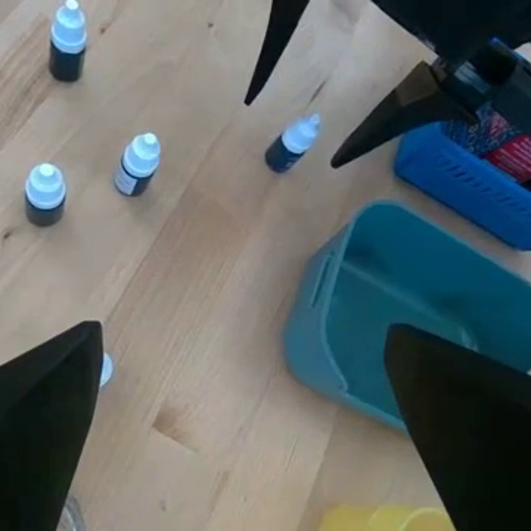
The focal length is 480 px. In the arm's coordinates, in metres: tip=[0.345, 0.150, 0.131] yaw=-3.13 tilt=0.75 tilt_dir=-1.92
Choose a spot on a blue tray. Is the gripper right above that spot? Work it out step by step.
Blue tray: pixel (394, 273)
Going straight down, the gripper lands at: (133, 390)
Offset right in the image ≈ 0.158 m
Offset up in the image ≈ 0.073 m
Image right, in the arm's axes = (cos(yaw), sin(yaw)) = (cos(-3.13), sin(-3.13)) = (-1.000, -0.012)
Image up, in the arm's axes = (-sin(yaw), cos(yaw)) = (0.012, -1.000)
Move = offset right × image right + offset up × image up = 0.158 × (-1.000, -0.012) + 0.073 × (0.012, -1.000) = (-0.157, -0.075) m
Goal = tip + move = (0.345, 0.150) + (-0.157, -0.075) = (0.188, 0.075) m
Length of the move = √((-0.157)² + (-0.075)²) = 0.174 m
Lined up (within 0.02 m)? 0.174 ≥ 0.02, so no
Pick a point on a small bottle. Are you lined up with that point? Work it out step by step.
Small bottle: pixel (289, 146)
Going straight down, the gripper lands at: (133, 390)
Offset right in the image ≈ 0.082 m
Offset up in the image ≈ 0.141 m
Image right, in the arm's axes = (cos(yaw), sin(yaw)) = (cos(-3.13), sin(-3.13)) = (-1.000, -0.012)
Image up, in the arm's axes = (-sin(yaw), cos(yaw)) = (0.012, -1.000)
Move = offset right × image right + offset up × image up = 0.082 × (-1.000, -0.012) + 0.141 × (0.012, -1.000) = (-0.080, -0.142) m
Goal = tip + move = (0.345, 0.150) + (-0.080, -0.142) = (0.265, 0.008) m
Length of the move = √((-0.080)² + (-0.142)²) = 0.163 m
Lined up (within 0.02 m)? 0.163 ≥ 0.02, so no
